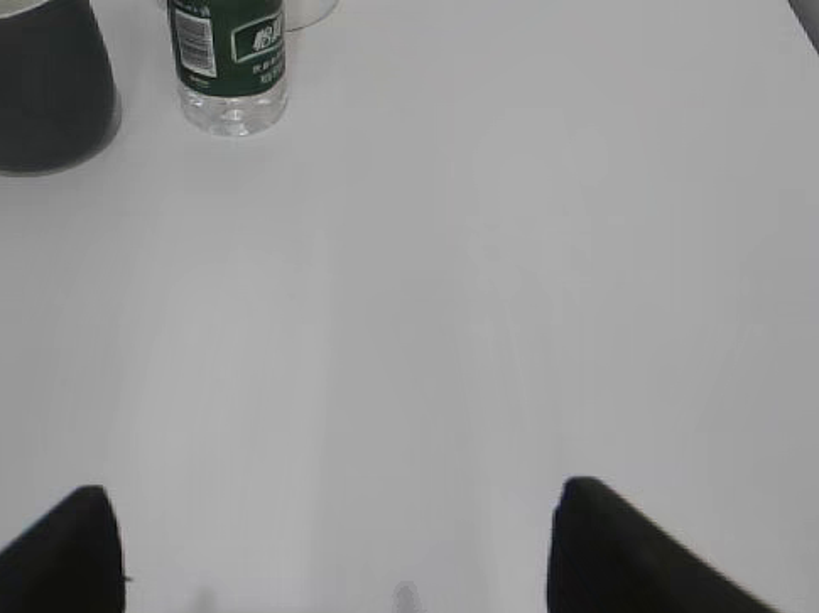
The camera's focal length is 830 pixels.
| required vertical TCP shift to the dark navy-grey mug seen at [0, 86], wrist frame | 1.5 inches up |
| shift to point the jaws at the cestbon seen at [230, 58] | 1.8 inches to the left; 1.8 inches up |
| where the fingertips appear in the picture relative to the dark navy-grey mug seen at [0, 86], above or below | below |
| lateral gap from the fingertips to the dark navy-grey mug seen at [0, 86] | 5.6 inches to the left |
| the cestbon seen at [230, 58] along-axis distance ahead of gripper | 12.6 inches |
